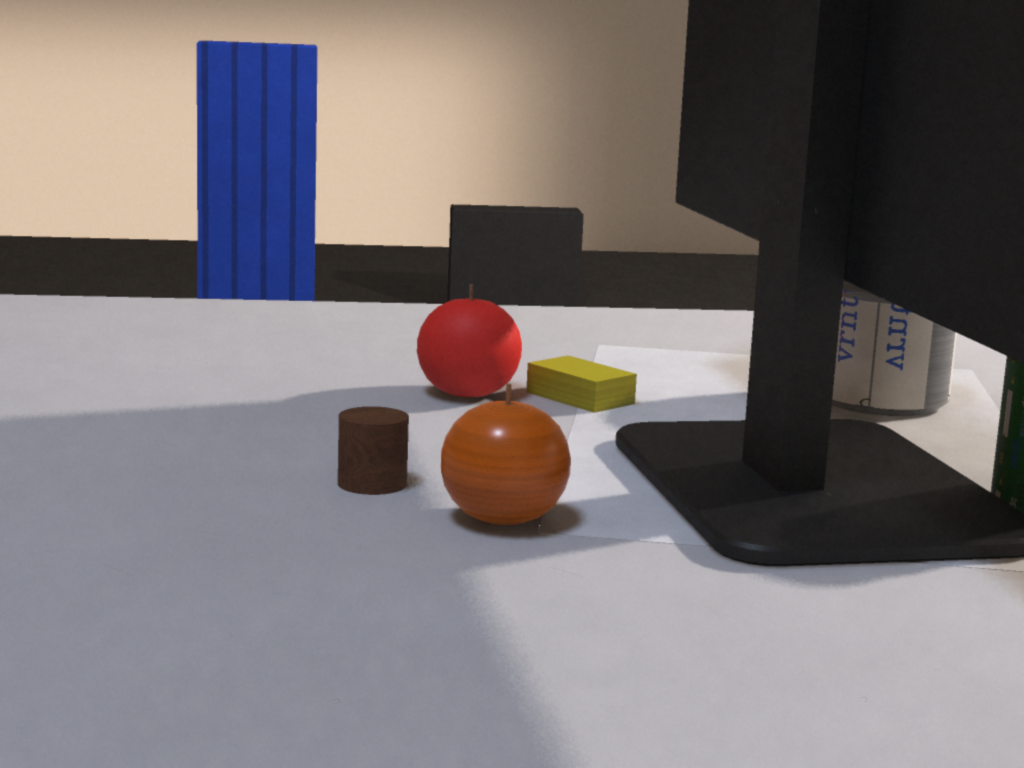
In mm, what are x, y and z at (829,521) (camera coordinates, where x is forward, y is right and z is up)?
(791, 154, -67)

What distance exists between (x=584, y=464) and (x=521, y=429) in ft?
0.45

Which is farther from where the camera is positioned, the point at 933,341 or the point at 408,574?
the point at 933,341

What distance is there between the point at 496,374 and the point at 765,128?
226 millimetres

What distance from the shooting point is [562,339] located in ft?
3.99

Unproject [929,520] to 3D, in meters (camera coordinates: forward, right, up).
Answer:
(0.800, 0.205, -0.067)

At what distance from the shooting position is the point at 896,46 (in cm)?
75.7

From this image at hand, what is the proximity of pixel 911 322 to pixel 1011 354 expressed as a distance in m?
0.36

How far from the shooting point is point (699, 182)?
103.5 centimetres

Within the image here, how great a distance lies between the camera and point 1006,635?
2.251ft

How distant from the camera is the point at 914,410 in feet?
3.38

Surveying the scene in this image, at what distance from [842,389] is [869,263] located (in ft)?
0.85

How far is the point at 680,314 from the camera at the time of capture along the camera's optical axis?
4.353 ft

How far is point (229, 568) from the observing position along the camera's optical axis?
72.4 centimetres

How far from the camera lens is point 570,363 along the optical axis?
105.1 cm

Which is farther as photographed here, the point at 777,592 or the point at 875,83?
the point at 875,83

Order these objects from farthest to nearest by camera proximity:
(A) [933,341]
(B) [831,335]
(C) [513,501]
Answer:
(A) [933,341] → (B) [831,335] → (C) [513,501]

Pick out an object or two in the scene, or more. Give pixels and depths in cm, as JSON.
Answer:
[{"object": "block", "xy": [581, 383], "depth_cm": 101.6}]
